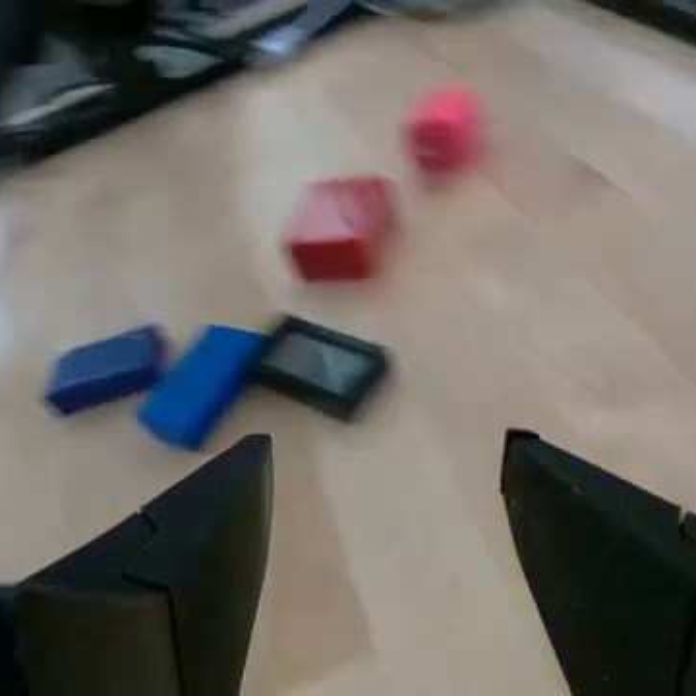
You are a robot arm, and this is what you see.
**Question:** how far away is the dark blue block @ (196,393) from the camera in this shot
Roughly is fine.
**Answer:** About 28 cm

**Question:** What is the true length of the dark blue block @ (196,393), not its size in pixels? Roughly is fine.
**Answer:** About 6 cm

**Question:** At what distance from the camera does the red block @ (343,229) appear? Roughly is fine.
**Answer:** About 32 cm

